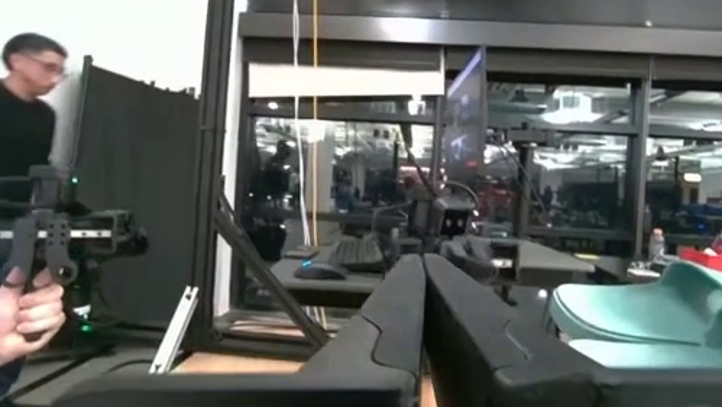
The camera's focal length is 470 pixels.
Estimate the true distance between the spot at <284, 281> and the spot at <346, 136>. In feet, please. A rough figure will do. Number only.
9
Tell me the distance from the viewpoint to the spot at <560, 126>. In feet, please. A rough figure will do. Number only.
12
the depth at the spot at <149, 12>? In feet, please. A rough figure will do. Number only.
11
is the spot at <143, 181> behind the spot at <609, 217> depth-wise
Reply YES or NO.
NO.
